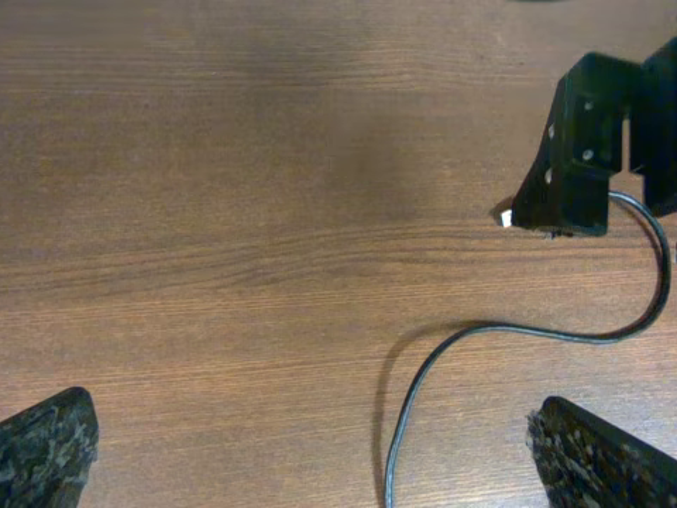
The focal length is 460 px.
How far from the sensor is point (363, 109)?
40.4cm

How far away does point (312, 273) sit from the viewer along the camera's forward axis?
354 millimetres

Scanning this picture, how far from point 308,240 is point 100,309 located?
0.526ft

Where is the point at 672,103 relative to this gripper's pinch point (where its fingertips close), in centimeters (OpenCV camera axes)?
(11.5, -8.4, 6.0)

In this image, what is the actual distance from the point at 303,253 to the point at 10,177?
0.768 feet

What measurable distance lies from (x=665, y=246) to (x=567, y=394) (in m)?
0.164

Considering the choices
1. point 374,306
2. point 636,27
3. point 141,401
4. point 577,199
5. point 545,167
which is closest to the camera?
point 577,199

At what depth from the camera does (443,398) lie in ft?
1.117

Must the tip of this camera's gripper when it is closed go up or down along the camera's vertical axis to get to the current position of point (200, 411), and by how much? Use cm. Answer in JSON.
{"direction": "down", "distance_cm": 7.5}

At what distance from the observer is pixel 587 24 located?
0.470m

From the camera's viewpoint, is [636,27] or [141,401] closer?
[141,401]

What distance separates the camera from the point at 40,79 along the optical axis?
371mm

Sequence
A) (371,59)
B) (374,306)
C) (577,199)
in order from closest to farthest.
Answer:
(577,199)
(374,306)
(371,59)

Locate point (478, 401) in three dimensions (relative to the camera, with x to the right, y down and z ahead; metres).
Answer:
(0.104, 0.110, 0.344)

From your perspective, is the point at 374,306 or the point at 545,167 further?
the point at 374,306

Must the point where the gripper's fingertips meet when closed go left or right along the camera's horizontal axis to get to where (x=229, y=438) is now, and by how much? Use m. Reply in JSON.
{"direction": "left", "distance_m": 0.072}

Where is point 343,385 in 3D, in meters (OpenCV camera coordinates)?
(0.003, 0.096, 0.333)

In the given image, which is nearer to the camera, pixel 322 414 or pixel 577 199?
pixel 577 199

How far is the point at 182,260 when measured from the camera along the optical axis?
0.343m

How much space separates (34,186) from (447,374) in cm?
34.7

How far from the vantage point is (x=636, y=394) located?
36.2 cm

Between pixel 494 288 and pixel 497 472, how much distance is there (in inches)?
5.35

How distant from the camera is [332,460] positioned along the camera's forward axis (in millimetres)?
318

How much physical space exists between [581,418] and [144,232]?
0.328 meters

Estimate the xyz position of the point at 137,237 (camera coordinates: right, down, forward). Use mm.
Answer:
(-153, -12, 343)

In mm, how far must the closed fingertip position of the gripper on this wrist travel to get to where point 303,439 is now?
244

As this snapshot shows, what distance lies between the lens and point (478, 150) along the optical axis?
1.339ft
